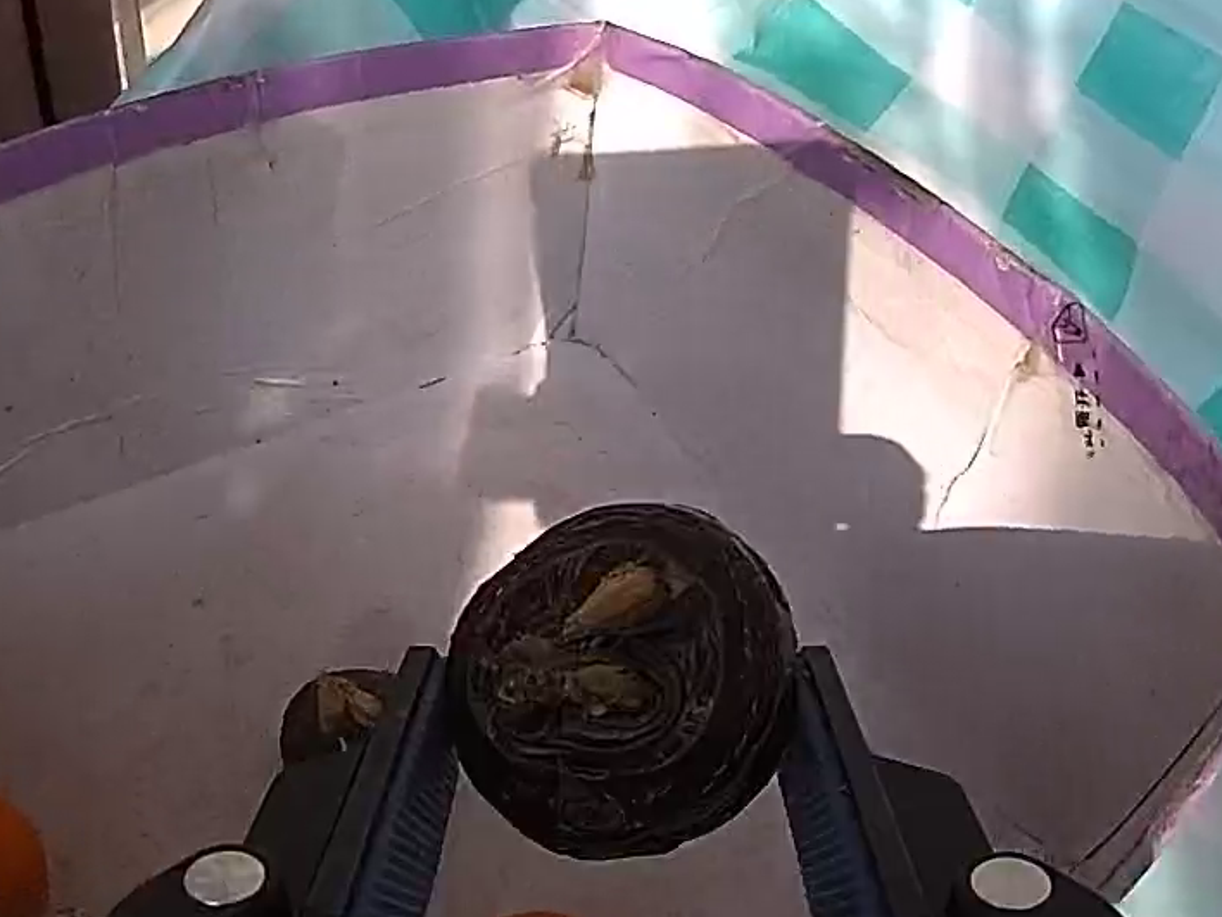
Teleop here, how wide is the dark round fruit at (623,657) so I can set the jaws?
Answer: 37 millimetres
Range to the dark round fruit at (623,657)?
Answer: I'd estimate 111 millimetres.
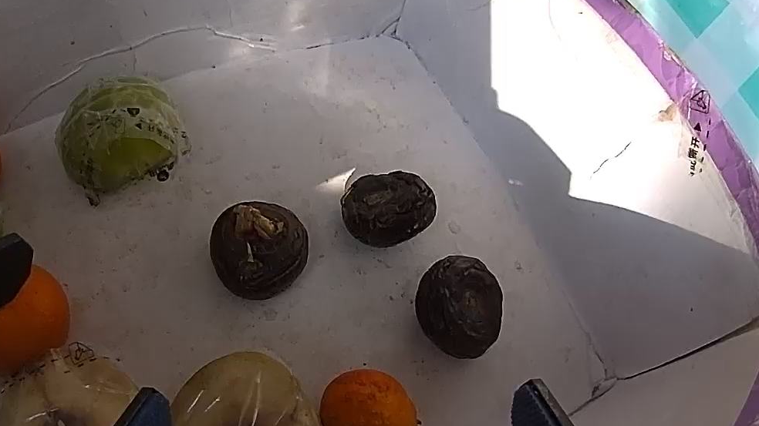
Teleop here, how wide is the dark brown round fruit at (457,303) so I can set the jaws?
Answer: 39 millimetres
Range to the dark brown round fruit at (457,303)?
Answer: I'd estimate 177 millimetres.
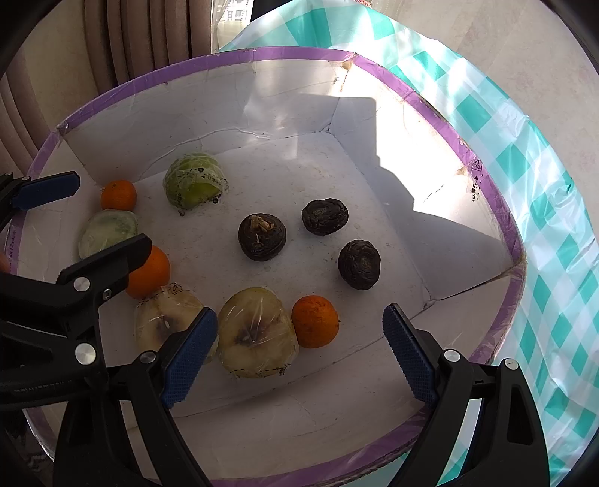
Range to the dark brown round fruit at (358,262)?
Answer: I'd estimate 177 millimetres.
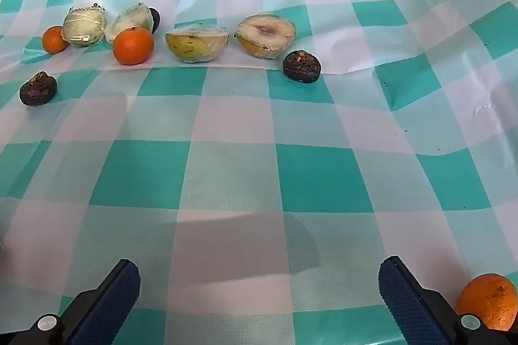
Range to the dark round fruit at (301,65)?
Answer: I'd estimate 246 millimetres.
